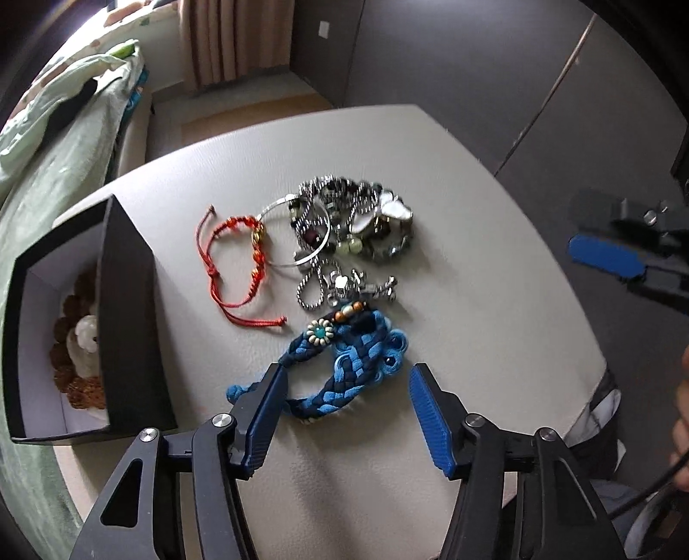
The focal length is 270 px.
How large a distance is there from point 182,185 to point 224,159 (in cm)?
4.0

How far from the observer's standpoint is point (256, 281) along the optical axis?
0.451 ft

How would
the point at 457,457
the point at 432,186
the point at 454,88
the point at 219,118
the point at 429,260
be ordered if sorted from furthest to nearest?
the point at 219,118, the point at 454,88, the point at 432,186, the point at 429,260, the point at 457,457

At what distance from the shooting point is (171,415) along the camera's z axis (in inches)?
4.06

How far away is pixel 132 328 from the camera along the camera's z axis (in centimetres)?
9.2

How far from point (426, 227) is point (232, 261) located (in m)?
0.129

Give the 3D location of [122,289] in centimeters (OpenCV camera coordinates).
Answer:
(-10.3, -0.5, 8.9)

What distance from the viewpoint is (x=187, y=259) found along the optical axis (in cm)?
14.1

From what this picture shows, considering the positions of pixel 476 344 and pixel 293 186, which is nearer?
pixel 476 344

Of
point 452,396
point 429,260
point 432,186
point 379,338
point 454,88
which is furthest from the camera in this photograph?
point 454,88

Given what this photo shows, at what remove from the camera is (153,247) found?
13.9 centimetres

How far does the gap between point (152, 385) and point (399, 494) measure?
0.133 metres

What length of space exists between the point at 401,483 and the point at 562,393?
13.8 centimetres

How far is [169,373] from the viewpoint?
115 mm

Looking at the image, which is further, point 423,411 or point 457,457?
point 423,411

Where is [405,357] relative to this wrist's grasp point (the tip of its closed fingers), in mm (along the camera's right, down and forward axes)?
(32, -4, 8)

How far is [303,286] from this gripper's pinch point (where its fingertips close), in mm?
51

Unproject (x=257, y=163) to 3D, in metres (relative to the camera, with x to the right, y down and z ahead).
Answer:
(-0.068, -0.105, 0.177)

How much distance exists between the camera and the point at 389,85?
0.633 metres

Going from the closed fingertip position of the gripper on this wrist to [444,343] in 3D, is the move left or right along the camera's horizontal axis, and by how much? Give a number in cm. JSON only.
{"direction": "right", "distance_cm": 5.6}

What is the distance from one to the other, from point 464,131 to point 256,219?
0.628 meters

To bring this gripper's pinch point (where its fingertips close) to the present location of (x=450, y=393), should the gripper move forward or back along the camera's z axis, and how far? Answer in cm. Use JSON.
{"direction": "back", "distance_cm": 4.2}

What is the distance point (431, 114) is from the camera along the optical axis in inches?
22.61

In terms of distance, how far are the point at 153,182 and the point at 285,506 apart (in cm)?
24.3

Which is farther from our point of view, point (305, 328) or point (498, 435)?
point (305, 328)

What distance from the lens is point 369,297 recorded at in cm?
14.5

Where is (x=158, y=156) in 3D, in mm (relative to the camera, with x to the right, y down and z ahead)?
(-736, -562, 729)
